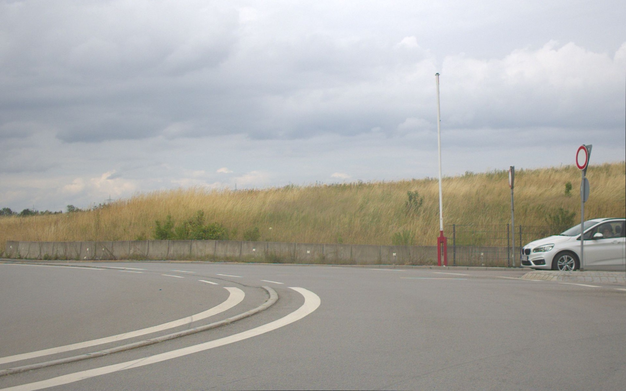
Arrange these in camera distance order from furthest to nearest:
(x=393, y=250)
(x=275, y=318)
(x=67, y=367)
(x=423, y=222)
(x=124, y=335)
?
(x=423, y=222) > (x=393, y=250) > (x=275, y=318) > (x=124, y=335) > (x=67, y=367)

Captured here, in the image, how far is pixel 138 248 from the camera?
140ft

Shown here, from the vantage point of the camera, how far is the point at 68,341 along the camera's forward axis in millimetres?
12319

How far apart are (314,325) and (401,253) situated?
24663 millimetres

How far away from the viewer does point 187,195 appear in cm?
5168

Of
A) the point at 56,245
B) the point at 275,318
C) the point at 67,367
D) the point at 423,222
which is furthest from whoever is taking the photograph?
the point at 56,245

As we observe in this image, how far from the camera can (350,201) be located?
4787 centimetres

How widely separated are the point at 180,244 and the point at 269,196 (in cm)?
719

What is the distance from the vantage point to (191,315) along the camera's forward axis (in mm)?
15642

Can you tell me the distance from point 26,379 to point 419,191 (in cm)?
4206

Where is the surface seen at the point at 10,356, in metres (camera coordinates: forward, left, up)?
(11.14, 2.99, -1.63)

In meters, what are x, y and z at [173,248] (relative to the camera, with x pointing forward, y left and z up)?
(41.70, 5.12, -2.11)

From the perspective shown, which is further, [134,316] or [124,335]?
[134,316]

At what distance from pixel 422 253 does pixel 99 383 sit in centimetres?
2962

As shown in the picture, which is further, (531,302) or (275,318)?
(531,302)

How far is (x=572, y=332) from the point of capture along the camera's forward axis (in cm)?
1406

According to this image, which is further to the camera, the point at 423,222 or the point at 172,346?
the point at 423,222

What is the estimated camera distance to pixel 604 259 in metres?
29.1

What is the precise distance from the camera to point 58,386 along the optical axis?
30.2ft

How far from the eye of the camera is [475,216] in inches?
1822

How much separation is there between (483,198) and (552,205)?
3.97 meters

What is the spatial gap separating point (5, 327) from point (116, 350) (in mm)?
2687

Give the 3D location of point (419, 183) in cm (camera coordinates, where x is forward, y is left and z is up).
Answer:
(5507, -535, 37)
